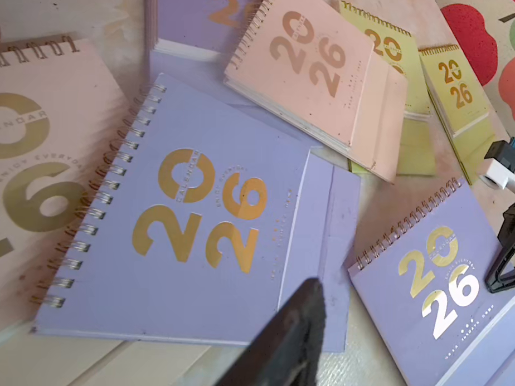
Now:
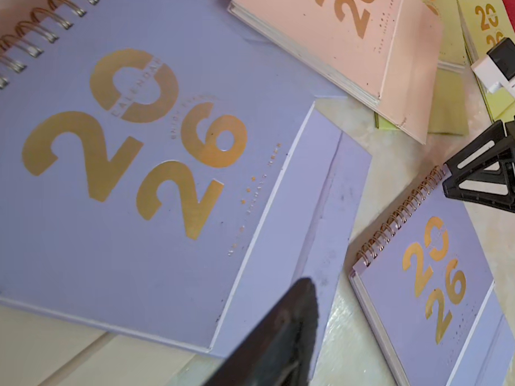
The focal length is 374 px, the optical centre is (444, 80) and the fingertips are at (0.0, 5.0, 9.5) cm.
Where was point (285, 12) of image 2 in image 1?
[268, 81]
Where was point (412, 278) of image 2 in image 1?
[410, 281]
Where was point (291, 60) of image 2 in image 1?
[275, 119]
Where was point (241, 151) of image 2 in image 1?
[265, 202]
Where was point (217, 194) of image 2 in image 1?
[255, 238]
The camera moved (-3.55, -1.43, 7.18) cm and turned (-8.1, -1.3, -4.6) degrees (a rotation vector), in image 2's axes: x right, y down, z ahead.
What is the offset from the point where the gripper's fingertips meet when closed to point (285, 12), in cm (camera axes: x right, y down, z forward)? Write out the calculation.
In image 1: (268, 81)
Lens distortion: small
With the camera's turn undone = (268, 81) rotated by (8.1, 1.3, 4.6) degrees = (279, 14)
Disparity in x = 279 - 285 = -6 px, too small to triangulate
Depth by eye ≈ 27.3 cm
Right of the camera ≈ -11.6 cm
Down from the camera ≈ -4.6 cm
Offset = (right, down, depth) - fingertips = (-11.6, -4.6, 27.3) - (0.0, 5.0, 9.5) = (-11.6, -9.6, 17.8) cm
If I closed now, would that point be between the fingertips? no
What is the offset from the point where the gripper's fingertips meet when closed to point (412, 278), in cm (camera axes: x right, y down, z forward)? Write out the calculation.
In image 1: (410, 281)
Lens distortion: small, but non-square pixels can throw off triangulation
Depth by eye ≈ 31.2 cm
Right of the camera ≈ -2.7 cm
Down from the camera ≈ 15.5 cm
Offset = (right, down, depth) - fingertips = (-2.7, 15.5, 31.2) - (0.0, 5.0, 9.5) = (-2.7, 10.5, 21.7) cm
If I closed now, would that point be between the fingertips? no
